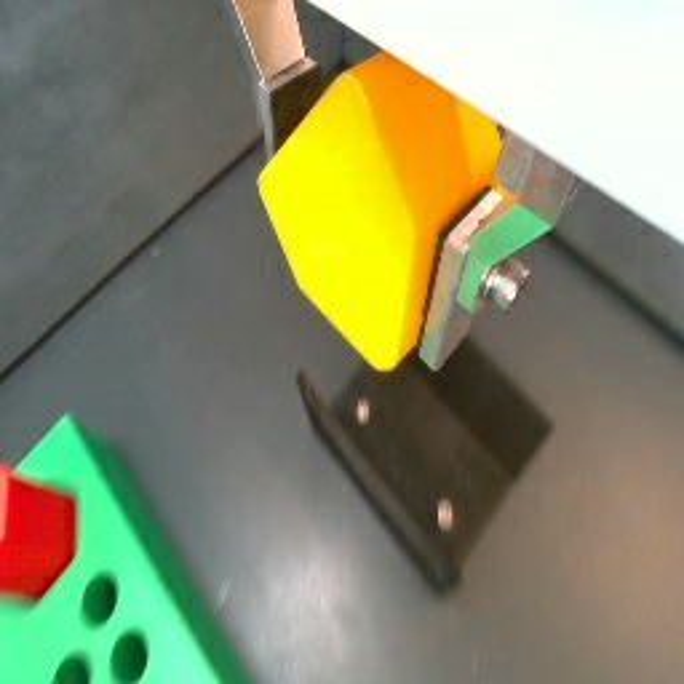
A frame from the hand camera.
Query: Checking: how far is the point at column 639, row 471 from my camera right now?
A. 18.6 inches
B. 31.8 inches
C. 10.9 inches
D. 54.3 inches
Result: C. 10.9 inches
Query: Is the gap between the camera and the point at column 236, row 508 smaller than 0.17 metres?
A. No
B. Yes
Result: A. No
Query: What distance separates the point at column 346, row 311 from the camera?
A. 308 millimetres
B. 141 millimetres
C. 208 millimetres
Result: B. 141 millimetres
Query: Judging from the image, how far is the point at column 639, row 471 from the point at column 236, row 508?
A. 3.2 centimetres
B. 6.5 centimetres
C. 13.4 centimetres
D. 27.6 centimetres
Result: D. 27.6 centimetres
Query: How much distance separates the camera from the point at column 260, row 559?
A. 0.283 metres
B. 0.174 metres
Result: A. 0.283 metres
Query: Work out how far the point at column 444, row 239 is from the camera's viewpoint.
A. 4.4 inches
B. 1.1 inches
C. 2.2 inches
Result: A. 4.4 inches
